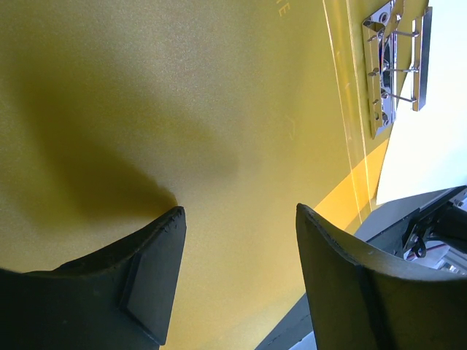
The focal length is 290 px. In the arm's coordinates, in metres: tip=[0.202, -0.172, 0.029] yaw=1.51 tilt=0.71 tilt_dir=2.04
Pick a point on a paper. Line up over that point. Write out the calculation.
Paper: at (425, 160)
Spot straight below the gripper: (220, 196)
Error right in the picture ≈ 0.269 m
Error up in the picture ≈ -0.060 m, ignoring height (the point only appears above the landing spot because of the viewpoint)
Picture right, in the arm's axes = (cos(yaw), sin(yaw)) = (cos(1.51), sin(1.51)) = (0.061, 0.998)
Picture up, in the arm's axes = (-sin(yaw), cos(yaw)) = (-0.998, 0.061)
Move = error right · picture right + error up · picture up = 0.269 · (0.061, 0.998) + (-0.060) · (-0.998, 0.061) = (0.076, 0.265) m
New position = tip + move = (0.202, -0.172) + (0.076, 0.265) = (0.278, 0.093) m
Length of the move = √(0.076² + 0.265²) = 0.276 m
Lined up before moving (within 0.02 m)? 0.276 ≥ 0.02, so no
